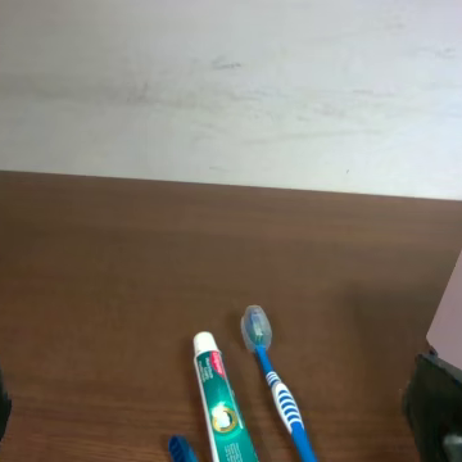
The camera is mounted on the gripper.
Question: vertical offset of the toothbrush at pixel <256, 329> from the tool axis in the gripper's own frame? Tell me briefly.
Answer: It's 14.1 centimeters down in the gripper's frame.

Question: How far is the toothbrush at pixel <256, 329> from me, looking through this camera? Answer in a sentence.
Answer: Seen from the camera, the toothbrush at pixel <256, 329> lies at a depth of 32.9 centimeters.

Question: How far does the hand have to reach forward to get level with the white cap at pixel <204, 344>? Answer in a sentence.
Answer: Depth-wise, along the approach, the white cap at pixel <204, 344> lies in front of the fingers by 17.1 centimeters.

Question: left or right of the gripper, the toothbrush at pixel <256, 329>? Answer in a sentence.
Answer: To line up with the toothbrush at pixel <256, 329>, the gripper must shift right.

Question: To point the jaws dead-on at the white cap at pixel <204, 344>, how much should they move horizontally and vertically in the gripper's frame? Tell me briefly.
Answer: It's 0.4 centimeters left and 13.9 centimeters down.

